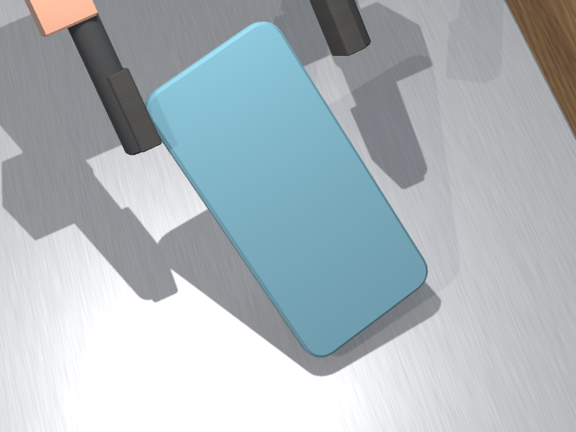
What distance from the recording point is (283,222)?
1.775 ft

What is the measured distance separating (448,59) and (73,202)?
22.5cm

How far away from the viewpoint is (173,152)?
0.52m

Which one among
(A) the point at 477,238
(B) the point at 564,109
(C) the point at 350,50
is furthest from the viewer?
(B) the point at 564,109

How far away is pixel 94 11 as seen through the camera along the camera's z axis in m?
0.50

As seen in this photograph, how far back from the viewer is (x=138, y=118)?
50.8 centimetres

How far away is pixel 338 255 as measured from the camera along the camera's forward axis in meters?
0.55

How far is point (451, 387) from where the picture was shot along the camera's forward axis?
0.56 meters

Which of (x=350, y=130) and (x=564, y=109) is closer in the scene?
(x=350, y=130)

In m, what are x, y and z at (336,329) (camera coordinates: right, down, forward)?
(0.023, 0.054, 0.555)

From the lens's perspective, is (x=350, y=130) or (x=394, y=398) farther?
(x=350, y=130)

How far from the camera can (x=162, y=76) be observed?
2.159ft

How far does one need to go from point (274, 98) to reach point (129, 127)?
6.9 centimetres

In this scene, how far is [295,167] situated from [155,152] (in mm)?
120

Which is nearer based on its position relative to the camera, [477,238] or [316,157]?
[316,157]

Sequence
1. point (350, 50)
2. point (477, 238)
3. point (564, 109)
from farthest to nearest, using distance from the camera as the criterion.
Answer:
point (564, 109) > point (477, 238) > point (350, 50)

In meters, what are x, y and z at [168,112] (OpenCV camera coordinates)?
(-0.053, -0.046, 0.519)

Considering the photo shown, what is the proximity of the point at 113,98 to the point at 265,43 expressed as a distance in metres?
0.07

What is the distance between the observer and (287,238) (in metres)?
0.54

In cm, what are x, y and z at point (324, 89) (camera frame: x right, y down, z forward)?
(2.0, -7.1, 65.4)

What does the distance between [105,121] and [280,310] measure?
16.6cm

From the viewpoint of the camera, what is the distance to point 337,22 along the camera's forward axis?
20.77 inches

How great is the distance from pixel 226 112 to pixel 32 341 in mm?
152
